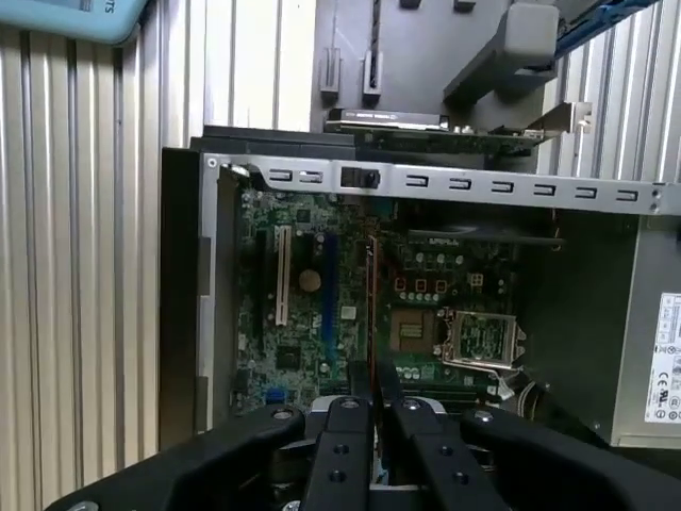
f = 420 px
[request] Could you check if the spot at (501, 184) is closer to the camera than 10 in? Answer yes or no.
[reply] Yes
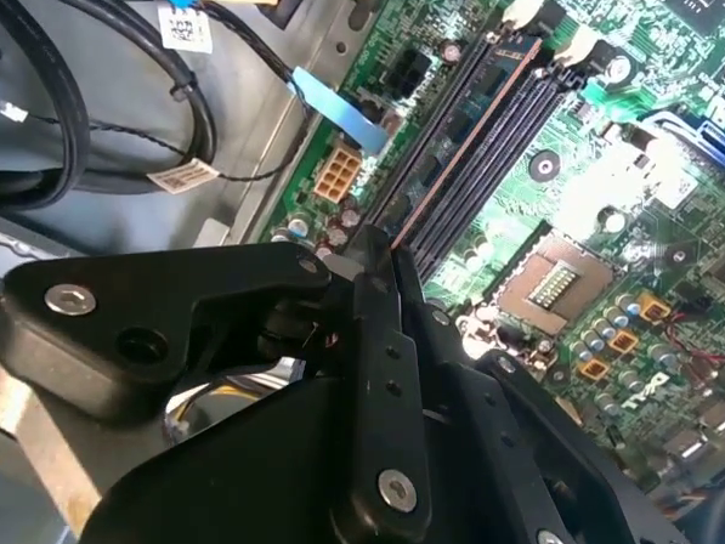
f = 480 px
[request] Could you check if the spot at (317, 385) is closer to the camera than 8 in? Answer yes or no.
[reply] Yes
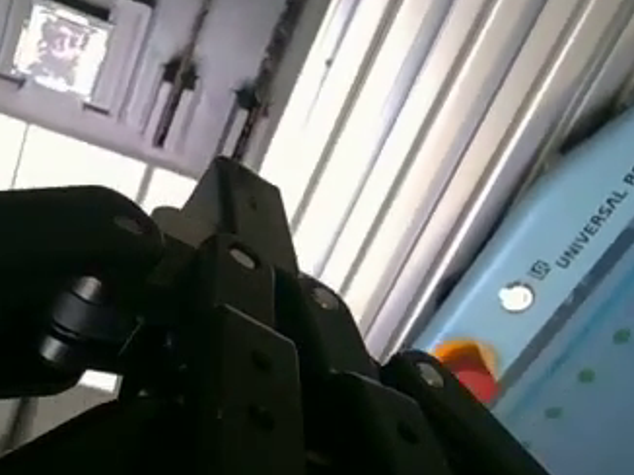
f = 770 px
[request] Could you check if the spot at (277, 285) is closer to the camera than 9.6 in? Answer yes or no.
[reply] Yes
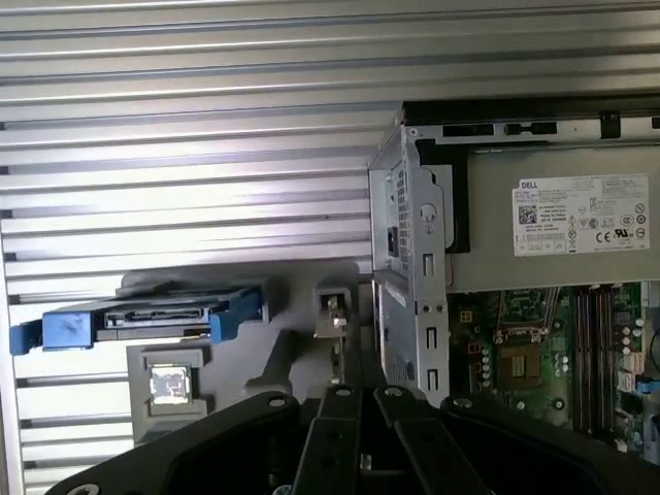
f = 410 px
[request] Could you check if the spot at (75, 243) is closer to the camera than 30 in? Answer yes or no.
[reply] Yes
